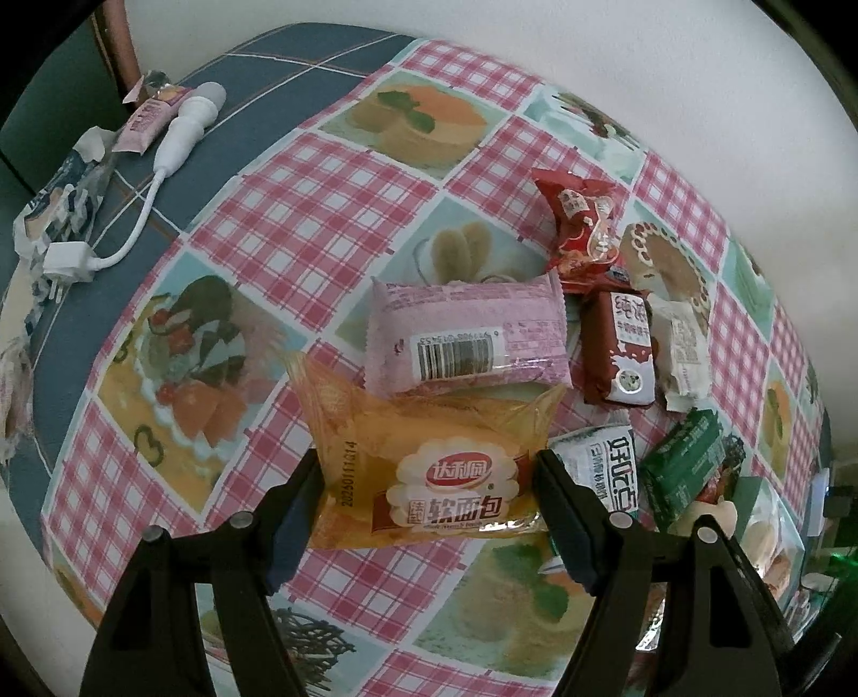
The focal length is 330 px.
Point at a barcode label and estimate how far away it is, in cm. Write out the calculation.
Pixel: (475, 351)
Endpoints: (413, 359), (503, 348)
Apparent size = sqrt((503 - 413)^2 + (359 - 348)^2) = 91 px
Physical size ≈ 3.9 cm
Distance from the camera = focal length * physical size / apparent size = 330 * 3.9 / 91 = 14.1 cm
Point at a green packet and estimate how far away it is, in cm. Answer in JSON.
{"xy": [674, 473], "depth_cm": 14.8}
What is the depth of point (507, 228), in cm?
19.4
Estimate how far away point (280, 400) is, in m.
0.153
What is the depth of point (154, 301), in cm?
15.2
